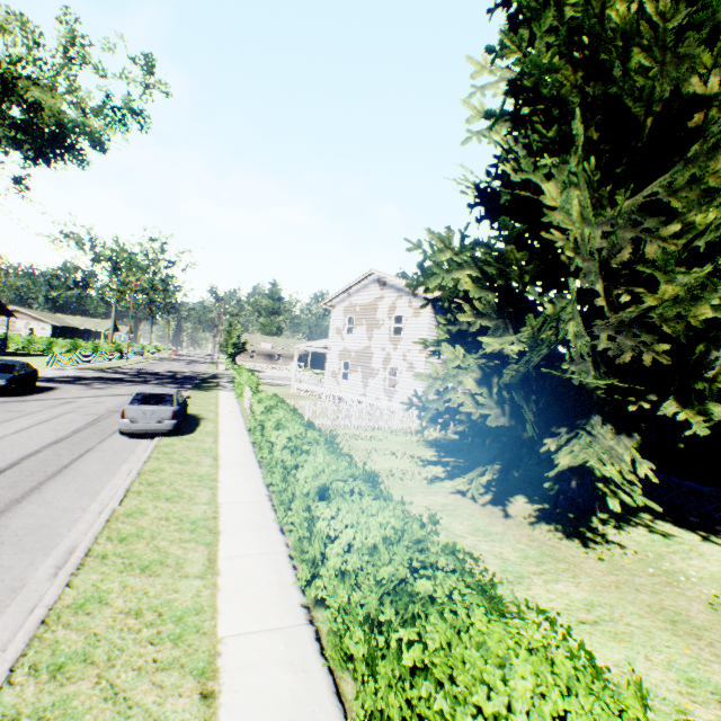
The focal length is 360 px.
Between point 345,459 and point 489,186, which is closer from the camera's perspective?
point 345,459

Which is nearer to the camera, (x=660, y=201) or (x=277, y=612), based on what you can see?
(x=277, y=612)

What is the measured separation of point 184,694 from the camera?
3543mm

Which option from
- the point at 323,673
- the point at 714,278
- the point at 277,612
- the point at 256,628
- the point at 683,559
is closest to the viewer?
the point at 323,673

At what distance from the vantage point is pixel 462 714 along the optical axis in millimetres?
2027

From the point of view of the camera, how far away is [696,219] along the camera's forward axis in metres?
7.35

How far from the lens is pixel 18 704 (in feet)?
10.8

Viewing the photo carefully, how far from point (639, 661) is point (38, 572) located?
8.41 metres

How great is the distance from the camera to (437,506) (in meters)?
9.38

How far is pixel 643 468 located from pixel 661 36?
852cm

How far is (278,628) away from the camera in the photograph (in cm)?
454

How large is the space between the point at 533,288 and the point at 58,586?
943 cm

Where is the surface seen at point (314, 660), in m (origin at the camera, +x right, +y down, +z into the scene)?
(-0.52, 3.42, 4.11)

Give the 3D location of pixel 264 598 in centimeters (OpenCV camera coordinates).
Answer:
(-135, 334, 505)

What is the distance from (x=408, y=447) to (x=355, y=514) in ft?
39.3

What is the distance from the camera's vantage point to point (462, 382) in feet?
29.5

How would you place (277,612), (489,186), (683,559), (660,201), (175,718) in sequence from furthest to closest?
(489,186) > (660,201) > (683,559) > (277,612) > (175,718)

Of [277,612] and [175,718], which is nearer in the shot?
[175,718]

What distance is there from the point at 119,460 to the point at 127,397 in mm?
13044

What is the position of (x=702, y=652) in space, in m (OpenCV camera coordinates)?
(4.76, 4.07, 5.02)

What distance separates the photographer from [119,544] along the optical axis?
19.6 ft

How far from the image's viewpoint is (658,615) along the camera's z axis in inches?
226

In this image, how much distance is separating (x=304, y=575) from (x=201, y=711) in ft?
7.74
